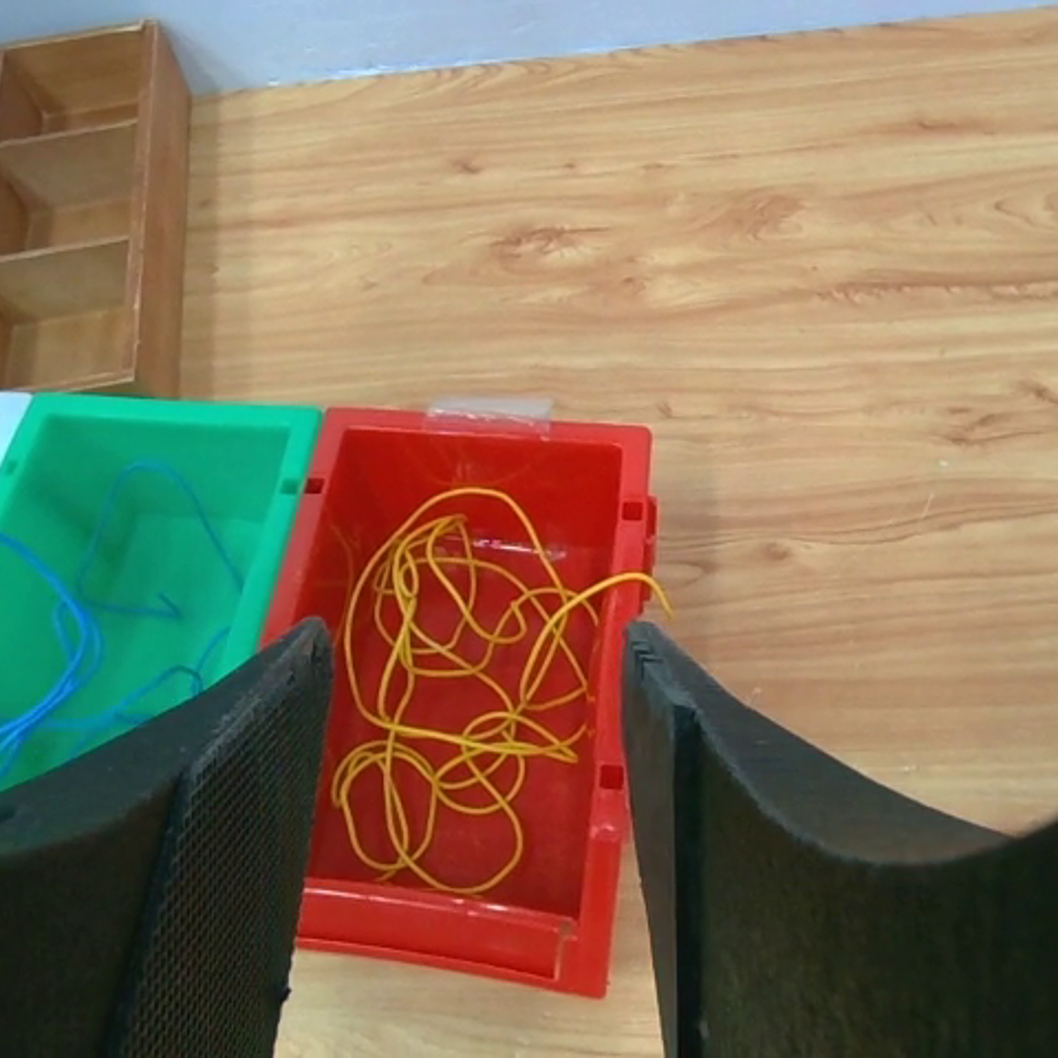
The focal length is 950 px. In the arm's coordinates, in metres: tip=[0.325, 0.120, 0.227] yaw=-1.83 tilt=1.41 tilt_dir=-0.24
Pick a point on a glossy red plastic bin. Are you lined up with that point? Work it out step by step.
Glossy red plastic bin: pixel (527, 931)
Going straight down, the gripper lands at: (573, 892)
Offset right in the image ~ -0.012 m
Offset up in the image ~ -0.018 m
Image right, in the arm's axes = (cos(yaw), sin(yaw)) = (cos(-1.83), sin(-1.83)) = (-0.256, -0.967)
Image up, in the arm's axes = (-sin(yaw), cos(yaw)) = (0.967, -0.256)
Move = offset right * image right + offset up * image up = -0.012 * (-0.256, -0.967) + (-0.018) * (0.967, -0.256) = (-0.014, 0.016) m
New position = tip + move = (0.325, 0.120) + (-0.014, 0.016) = (0.311, 0.136) m
Distance to move = sqrt((-0.014)**2 + 0.016**2) = 0.021 m
Lined up (within 0.02 m)? 0.021 >= 0.02, so no
